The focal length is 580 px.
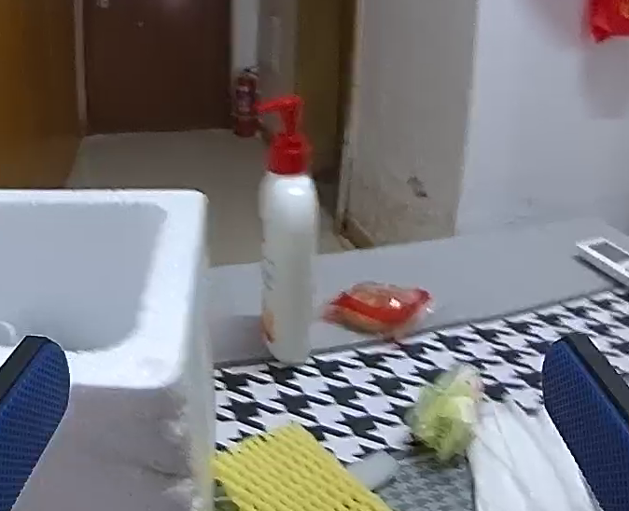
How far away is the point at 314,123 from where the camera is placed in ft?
9.667

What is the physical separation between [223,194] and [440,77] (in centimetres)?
153.7

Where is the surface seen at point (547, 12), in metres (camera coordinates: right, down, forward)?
(0.641, -0.640, 1.368)

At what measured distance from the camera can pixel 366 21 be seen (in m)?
1.976

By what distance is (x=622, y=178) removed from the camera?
1707mm

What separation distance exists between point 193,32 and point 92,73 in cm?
73.9

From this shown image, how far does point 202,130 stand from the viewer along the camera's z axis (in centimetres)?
385.0

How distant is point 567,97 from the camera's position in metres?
1.501

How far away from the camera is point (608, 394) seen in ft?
0.290

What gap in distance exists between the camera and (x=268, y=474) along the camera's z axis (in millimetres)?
296

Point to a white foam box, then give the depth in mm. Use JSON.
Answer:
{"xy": [98, 471], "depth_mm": 187}

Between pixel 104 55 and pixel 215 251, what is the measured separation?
6.599 ft

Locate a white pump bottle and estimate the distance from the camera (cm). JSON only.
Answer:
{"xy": [286, 260], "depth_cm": 40.2}

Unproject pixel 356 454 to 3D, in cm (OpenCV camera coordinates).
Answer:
(2.8, 13.0, 35.9)

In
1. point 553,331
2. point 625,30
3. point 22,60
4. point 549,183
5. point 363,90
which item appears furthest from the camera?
point 363,90

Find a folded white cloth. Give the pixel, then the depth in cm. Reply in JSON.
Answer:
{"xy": [529, 493], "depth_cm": 30.4}

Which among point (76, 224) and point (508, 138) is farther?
point (508, 138)

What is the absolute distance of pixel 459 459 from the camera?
352 millimetres

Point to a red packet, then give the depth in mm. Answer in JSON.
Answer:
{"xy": [380, 309], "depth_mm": 477}

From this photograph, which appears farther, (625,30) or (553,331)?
(625,30)

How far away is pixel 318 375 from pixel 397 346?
73 millimetres
